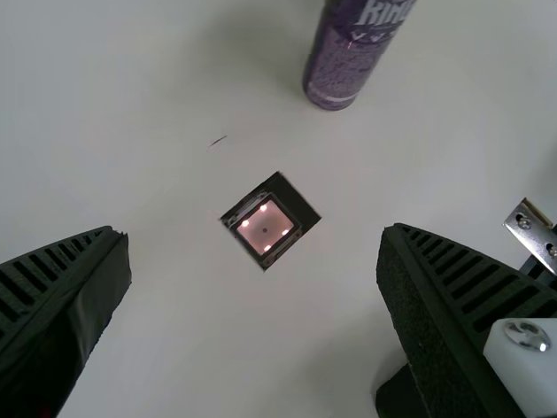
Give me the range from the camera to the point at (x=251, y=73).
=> 33.6 cm.
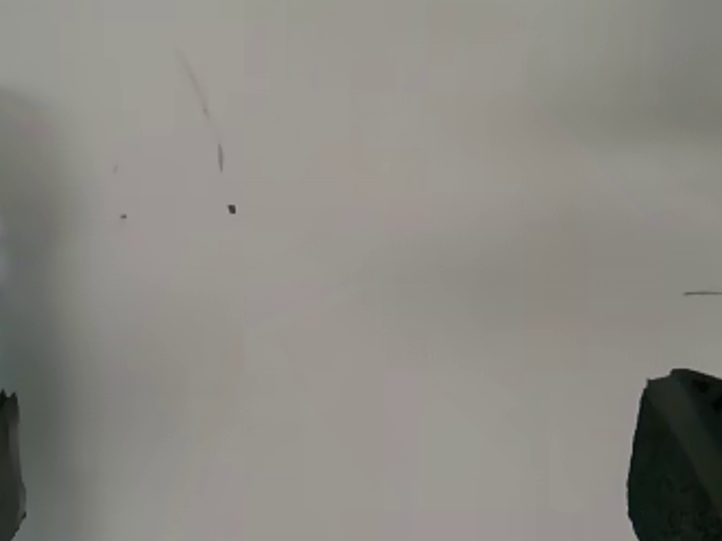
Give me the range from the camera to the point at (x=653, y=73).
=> 52.0 cm.
